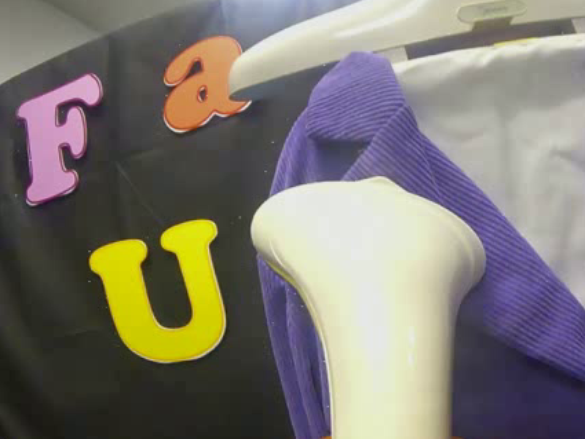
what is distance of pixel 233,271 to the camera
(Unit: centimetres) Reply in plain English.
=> Roughly 86.6 cm from the viewpoint.
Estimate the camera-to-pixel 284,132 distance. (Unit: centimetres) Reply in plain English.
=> Close to 88.8 cm.
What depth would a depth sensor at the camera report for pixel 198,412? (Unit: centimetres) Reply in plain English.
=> The depth is 84.0 cm.
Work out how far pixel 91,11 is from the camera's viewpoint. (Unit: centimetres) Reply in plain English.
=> 247.3 cm.
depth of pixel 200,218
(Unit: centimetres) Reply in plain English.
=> 89.2 cm or so.
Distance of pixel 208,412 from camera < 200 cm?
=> Yes.
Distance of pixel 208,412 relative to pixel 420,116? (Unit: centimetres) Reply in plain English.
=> I get 82.8 cm.
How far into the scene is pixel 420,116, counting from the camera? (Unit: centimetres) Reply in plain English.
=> The camera is 23.9 cm from pixel 420,116.
